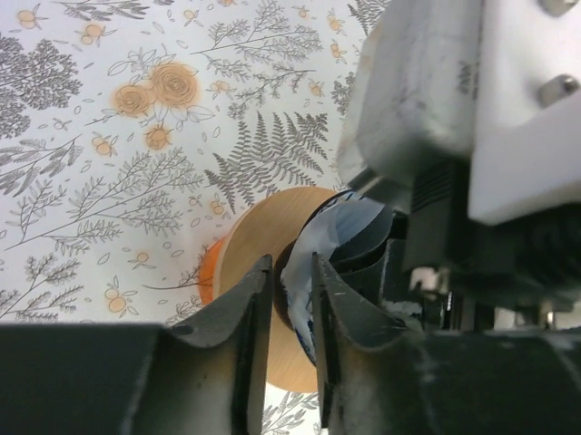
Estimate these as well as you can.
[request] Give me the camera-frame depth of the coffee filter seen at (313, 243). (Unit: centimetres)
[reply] 16.3
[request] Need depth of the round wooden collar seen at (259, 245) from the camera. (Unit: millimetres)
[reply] 200
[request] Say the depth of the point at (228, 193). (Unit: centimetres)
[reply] 34.1
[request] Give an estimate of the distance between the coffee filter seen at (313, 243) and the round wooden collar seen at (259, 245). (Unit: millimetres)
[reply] 47
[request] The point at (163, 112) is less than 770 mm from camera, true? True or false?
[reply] True
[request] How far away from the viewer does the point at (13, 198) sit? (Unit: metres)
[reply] 0.268
